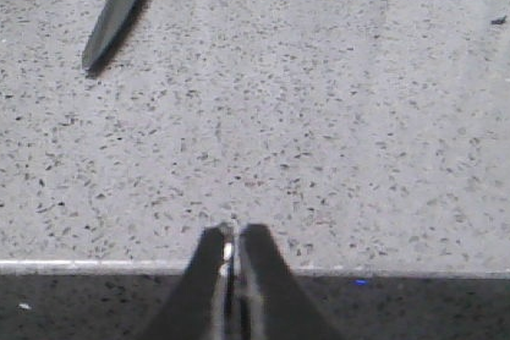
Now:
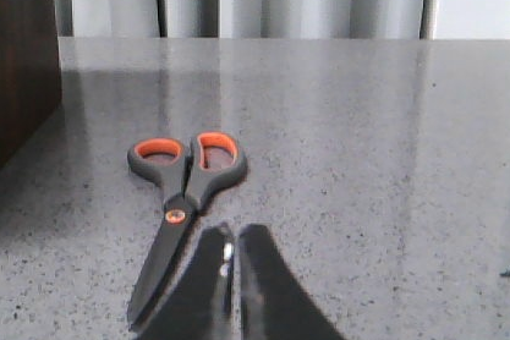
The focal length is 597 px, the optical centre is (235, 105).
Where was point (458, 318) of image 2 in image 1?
[442, 62]
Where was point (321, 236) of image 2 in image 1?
out of view
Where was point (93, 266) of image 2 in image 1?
[44, 17]
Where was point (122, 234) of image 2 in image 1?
out of view
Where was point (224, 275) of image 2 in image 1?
on the gripper
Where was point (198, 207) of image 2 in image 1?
out of view
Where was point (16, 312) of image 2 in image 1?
out of view
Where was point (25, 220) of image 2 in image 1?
out of view
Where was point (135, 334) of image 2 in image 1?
[92, 81]
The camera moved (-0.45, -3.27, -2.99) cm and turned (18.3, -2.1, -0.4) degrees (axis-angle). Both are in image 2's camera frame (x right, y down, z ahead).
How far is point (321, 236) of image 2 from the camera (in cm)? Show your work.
Match in image 1: out of view, so can't triangulate
Depth by eye ≈ 32.4 cm
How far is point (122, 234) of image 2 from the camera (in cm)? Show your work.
Match in image 1: out of view, so can't triangulate
Depth by eye ≈ 32.6 cm
